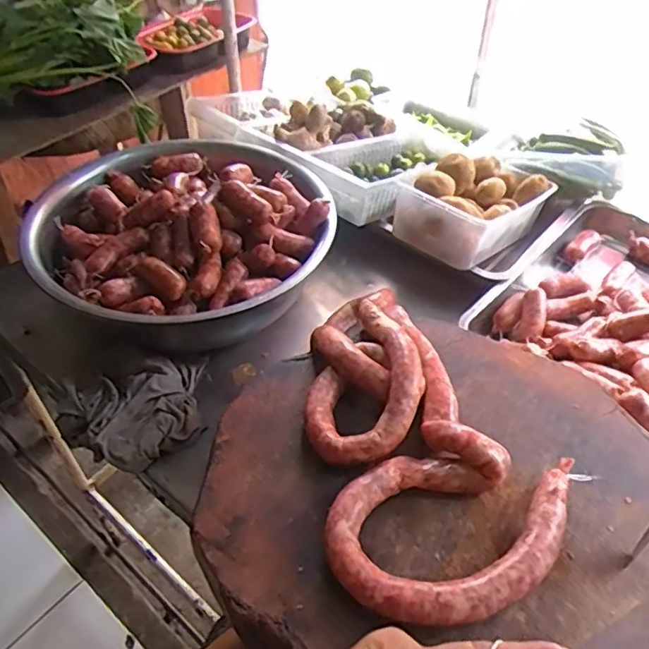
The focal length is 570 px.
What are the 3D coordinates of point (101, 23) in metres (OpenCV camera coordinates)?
(-0.321, -0.433, 0.816)

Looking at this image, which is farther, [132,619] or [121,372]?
[132,619]

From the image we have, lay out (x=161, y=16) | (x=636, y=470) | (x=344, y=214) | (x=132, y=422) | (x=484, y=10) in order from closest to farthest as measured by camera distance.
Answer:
(x=636, y=470), (x=132, y=422), (x=344, y=214), (x=161, y=16), (x=484, y=10)

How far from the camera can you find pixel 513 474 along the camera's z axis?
48.9 cm

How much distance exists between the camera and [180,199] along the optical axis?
26.59 inches

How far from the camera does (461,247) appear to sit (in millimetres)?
727

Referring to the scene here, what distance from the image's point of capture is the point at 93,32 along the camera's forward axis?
82.3cm

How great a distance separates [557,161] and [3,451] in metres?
1.407

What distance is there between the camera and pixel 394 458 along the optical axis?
47.2cm

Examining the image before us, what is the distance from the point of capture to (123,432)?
60.4cm

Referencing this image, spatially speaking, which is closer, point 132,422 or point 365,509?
point 365,509

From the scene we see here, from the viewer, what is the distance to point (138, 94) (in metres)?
0.879

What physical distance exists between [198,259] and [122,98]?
36.4 cm

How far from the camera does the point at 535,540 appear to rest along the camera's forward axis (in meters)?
0.427

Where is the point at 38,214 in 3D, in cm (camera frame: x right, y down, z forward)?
(-35.9, -13.8, 71.1)

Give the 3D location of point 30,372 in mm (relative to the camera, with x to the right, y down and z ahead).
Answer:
(-373, 60, 720)

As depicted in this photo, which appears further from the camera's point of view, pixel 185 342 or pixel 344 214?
pixel 344 214

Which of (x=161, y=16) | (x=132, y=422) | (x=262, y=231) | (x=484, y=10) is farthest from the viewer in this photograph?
(x=484, y=10)

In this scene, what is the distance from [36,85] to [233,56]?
31.3cm

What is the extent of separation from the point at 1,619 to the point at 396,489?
101.8 cm

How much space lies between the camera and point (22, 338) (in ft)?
2.409

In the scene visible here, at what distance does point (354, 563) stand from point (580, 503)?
0.203 metres

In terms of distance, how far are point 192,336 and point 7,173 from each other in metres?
0.836
